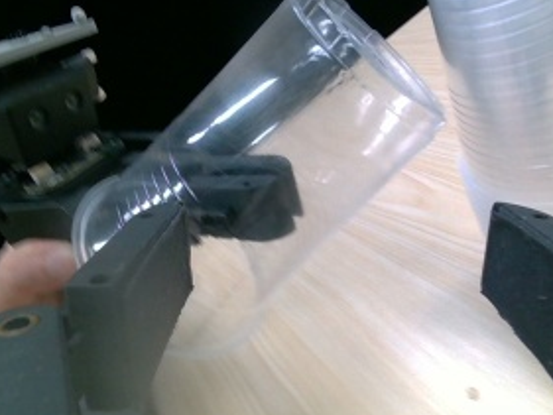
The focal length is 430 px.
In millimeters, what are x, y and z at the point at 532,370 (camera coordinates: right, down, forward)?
(122, 78, 199)

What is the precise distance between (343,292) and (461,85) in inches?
7.26

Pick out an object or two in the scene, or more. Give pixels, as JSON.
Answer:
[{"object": "held cup", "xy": [296, 132]}]

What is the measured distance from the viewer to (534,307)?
81 mm

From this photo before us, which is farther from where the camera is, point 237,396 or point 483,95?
point 237,396

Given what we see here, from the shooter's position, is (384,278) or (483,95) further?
(384,278)

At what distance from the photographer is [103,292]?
0.214 ft

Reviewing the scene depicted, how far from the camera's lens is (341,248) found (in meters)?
0.34

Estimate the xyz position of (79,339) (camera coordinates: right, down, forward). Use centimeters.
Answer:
(-3.0, 2.0, 6.7)

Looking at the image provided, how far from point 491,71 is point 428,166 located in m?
0.23

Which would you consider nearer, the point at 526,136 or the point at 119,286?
the point at 119,286

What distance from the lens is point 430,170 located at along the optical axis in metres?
0.35

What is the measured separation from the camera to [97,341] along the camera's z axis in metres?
0.07

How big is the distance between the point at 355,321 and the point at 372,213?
0.335 feet

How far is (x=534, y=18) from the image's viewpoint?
0.397 ft

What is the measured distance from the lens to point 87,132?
0.676 feet

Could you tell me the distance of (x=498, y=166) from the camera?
155 millimetres

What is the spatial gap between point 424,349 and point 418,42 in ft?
1.45
